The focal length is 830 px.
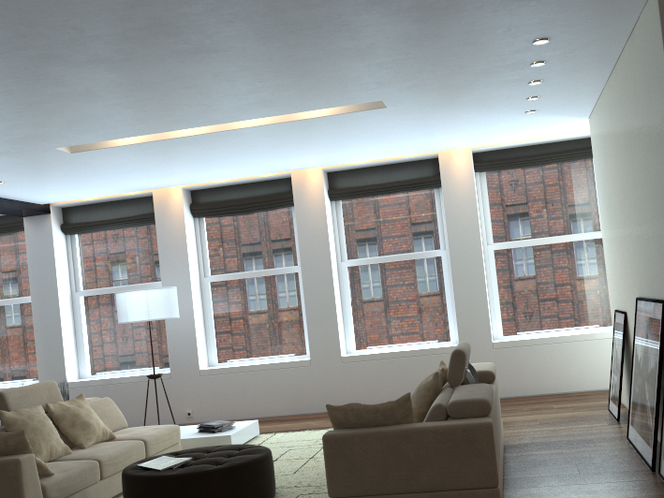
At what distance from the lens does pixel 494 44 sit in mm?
5695

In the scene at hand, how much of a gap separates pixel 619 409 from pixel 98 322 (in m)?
6.89

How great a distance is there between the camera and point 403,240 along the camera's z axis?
10438 mm

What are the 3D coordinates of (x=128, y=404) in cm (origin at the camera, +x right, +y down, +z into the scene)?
(-261, 201, 1072)

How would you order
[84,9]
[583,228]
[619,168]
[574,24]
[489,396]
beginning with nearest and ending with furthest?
[84,9] → [489,396] → [574,24] → [619,168] → [583,228]

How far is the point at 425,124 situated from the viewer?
8.21 meters

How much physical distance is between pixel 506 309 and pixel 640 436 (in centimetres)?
413

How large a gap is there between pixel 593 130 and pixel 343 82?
3349mm

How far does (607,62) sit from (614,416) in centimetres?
326

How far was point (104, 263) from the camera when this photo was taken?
11.3 meters

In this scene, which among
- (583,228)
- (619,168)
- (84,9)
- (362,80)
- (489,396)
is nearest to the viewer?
(84,9)

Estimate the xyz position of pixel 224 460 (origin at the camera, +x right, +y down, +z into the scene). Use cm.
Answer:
(-74, 146, 572)

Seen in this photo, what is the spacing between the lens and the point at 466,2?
4808 mm

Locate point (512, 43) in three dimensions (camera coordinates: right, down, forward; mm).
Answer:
(1244, -1413, 5718)

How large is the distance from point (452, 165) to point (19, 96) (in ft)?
18.0

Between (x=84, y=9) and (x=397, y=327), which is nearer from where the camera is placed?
(x=84, y=9)

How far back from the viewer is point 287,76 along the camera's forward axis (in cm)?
599

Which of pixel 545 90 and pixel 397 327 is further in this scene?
pixel 397 327

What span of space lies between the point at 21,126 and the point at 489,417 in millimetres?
4323

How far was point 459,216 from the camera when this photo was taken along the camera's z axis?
9938mm

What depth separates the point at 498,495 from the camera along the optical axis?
4647 millimetres

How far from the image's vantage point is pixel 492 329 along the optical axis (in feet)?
33.2

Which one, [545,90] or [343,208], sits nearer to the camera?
[545,90]
